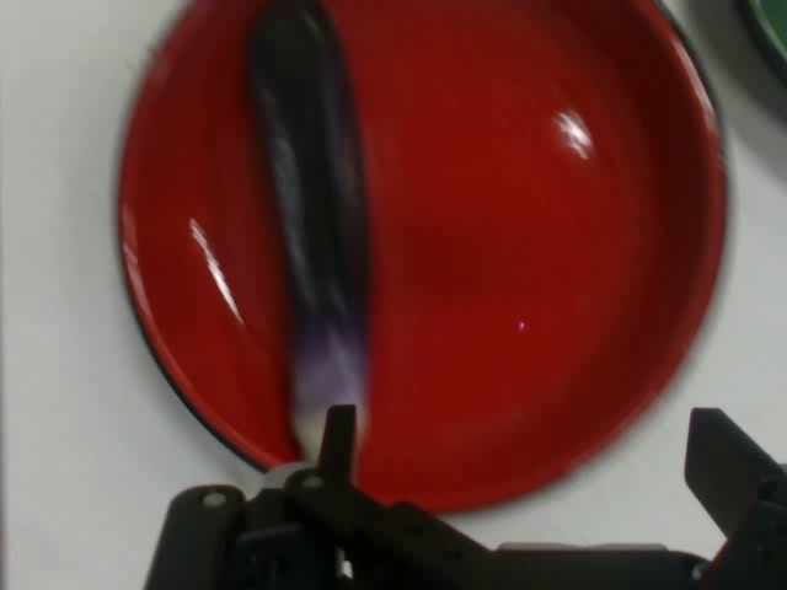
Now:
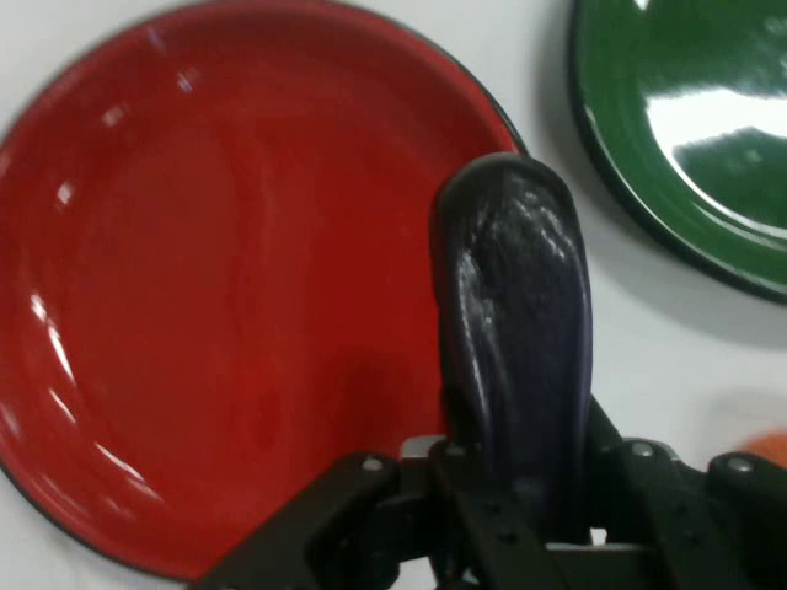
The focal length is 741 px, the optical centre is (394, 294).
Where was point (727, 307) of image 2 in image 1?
out of view
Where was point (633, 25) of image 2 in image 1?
out of view
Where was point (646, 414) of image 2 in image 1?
out of view
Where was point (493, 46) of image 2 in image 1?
out of view
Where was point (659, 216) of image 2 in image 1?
out of view
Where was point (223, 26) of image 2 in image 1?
out of view
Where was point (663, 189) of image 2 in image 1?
out of view
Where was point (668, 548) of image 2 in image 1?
on the gripper
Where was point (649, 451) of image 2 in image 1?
on the gripper
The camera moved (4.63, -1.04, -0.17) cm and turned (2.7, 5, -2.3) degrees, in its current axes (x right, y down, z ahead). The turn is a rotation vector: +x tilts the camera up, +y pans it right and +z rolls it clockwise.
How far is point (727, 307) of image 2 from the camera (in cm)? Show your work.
Same point in image 1: out of view, so can't triangulate
Estimated depth ≈ 30.4 cm
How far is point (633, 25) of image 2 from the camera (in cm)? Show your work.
Same point in image 1: out of view, so can't triangulate
Estimated depth ≈ 31.5 cm
